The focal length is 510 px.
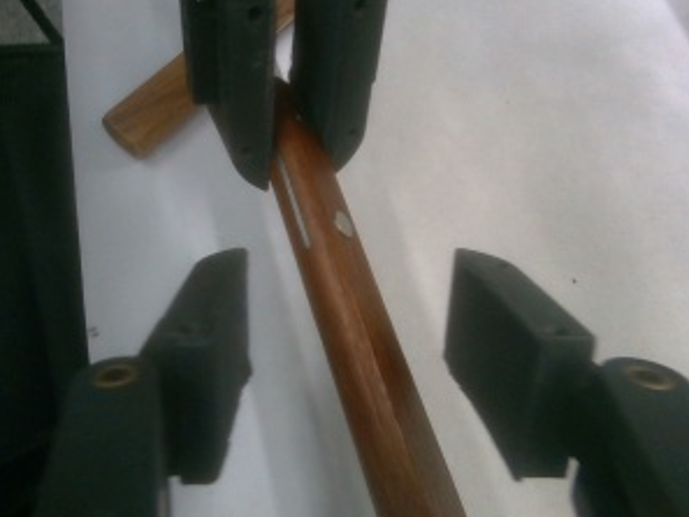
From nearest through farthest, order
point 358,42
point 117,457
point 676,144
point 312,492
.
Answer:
point 117,457 < point 358,42 < point 312,492 < point 676,144

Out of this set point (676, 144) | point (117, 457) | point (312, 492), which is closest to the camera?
point (117, 457)

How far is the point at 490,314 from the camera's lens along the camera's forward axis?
0.081 metres

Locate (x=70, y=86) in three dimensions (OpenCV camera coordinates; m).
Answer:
(-0.089, -0.056, 0.156)

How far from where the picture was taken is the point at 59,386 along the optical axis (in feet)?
0.538

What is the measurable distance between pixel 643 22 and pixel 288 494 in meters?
0.203

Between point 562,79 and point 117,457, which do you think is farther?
point 562,79

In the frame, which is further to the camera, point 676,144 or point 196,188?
point 676,144

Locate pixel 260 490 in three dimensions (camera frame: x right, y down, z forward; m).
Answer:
(-0.022, 0.060, 0.129)

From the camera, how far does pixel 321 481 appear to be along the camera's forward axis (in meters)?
0.131

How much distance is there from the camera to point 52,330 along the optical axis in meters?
0.168

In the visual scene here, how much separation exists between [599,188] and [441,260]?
5.9 cm

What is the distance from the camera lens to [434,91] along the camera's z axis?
0.172 metres

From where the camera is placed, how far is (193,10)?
0.088 m

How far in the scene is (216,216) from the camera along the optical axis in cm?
14.9

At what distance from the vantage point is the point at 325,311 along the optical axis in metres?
0.092

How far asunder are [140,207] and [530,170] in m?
0.123

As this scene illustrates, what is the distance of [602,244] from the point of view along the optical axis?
16.2 centimetres

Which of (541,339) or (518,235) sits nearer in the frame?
(541,339)

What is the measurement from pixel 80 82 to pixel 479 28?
0.139 metres

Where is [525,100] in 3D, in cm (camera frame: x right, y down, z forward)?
(6.1, -5.4, 17.6)

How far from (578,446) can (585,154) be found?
0.129 meters
